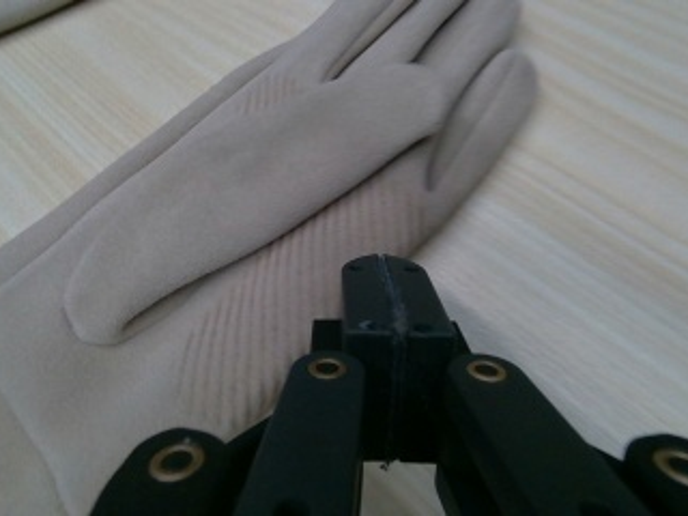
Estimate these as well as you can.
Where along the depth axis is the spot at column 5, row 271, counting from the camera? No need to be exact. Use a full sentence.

Relative to the camera, the spot at column 5, row 271 sits at a depth of 5 inches.

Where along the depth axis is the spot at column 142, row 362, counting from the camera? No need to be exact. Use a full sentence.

Relative to the camera, the spot at column 142, row 362 sits at a depth of 4 inches.

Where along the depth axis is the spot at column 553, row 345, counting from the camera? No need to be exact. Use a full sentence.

Relative to the camera, the spot at column 553, row 345 sits at a depth of 5 inches.

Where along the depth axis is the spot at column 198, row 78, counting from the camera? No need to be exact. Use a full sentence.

Relative to the camera, the spot at column 198, row 78 sits at a depth of 6 inches.

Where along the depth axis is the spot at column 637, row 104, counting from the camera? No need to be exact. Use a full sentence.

Relative to the camera, the spot at column 637, row 104 sits at a depth of 6 inches.

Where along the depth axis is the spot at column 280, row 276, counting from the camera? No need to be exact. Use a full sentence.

Relative to the camera, the spot at column 280, row 276 sits at a depth of 4 inches.

